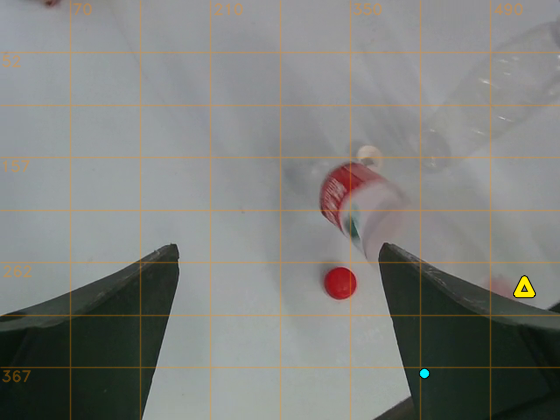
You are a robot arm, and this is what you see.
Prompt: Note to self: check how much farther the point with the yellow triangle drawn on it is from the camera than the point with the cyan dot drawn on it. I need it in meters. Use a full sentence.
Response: Along the depth axis, the point with the yellow triangle drawn on it lies beyond the point with the cyan dot drawn on it by 0.283 m.

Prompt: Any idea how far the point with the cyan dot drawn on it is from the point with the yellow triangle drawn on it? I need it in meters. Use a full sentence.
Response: The distance from the point with the cyan dot drawn on it to the point with the yellow triangle drawn on it is 0.368 m.

